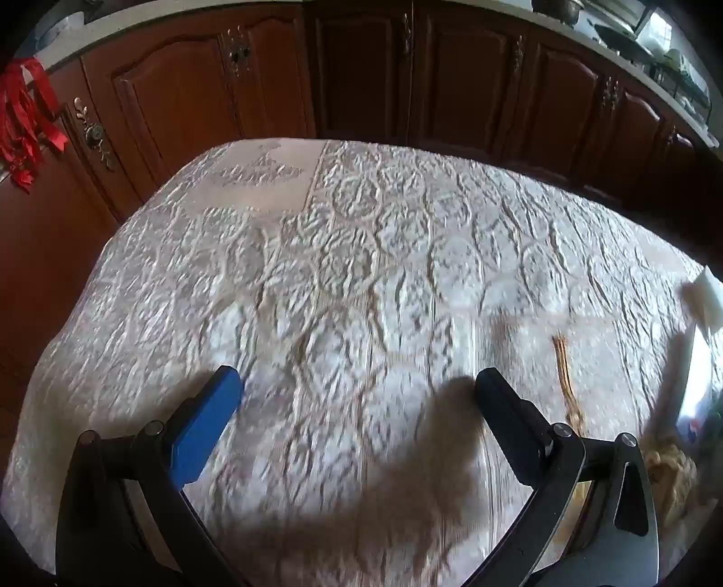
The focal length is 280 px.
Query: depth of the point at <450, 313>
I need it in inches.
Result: 4.3 in
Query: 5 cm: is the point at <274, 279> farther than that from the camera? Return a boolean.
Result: true
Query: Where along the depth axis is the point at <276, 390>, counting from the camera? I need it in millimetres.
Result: 93 mm
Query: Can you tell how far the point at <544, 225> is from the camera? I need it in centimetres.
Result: 13.4 cm
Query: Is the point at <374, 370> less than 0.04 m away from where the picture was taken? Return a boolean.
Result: false
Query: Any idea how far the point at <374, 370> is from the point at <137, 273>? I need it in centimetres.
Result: 14.1 cm
